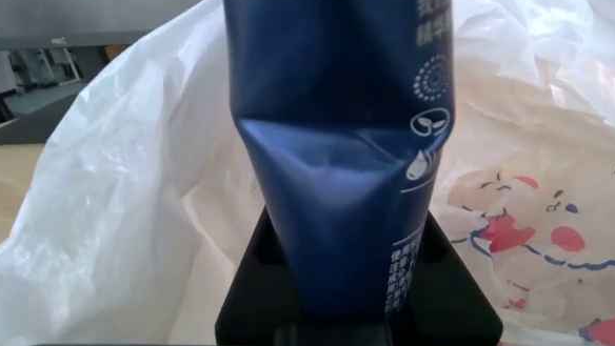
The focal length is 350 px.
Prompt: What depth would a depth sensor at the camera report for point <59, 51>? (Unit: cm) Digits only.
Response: 45.6

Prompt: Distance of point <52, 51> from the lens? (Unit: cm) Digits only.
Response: 45.8

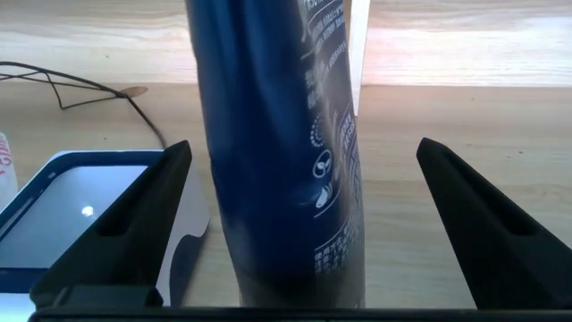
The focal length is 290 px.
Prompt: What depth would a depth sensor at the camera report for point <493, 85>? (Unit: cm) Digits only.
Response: 40.1

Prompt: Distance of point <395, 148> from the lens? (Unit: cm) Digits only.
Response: 31.1

